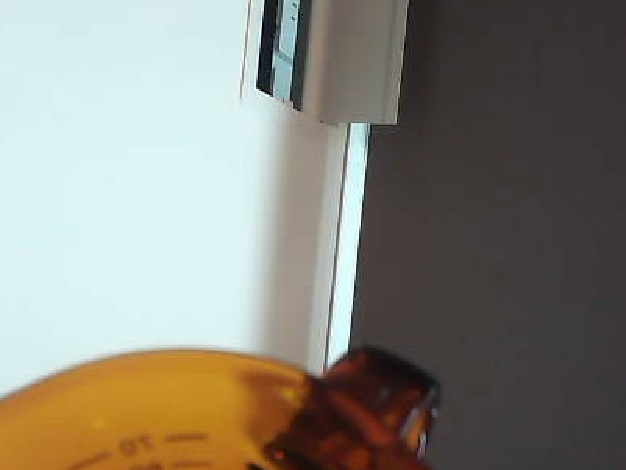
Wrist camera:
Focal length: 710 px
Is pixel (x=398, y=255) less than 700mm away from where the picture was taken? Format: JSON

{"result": true}

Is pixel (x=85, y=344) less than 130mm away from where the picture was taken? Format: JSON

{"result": false}

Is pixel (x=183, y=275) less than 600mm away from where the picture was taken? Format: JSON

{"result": true}

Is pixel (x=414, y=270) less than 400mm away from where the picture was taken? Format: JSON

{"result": false}

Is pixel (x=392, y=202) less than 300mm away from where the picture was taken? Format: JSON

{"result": false}

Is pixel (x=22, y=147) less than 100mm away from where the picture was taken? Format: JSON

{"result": false}

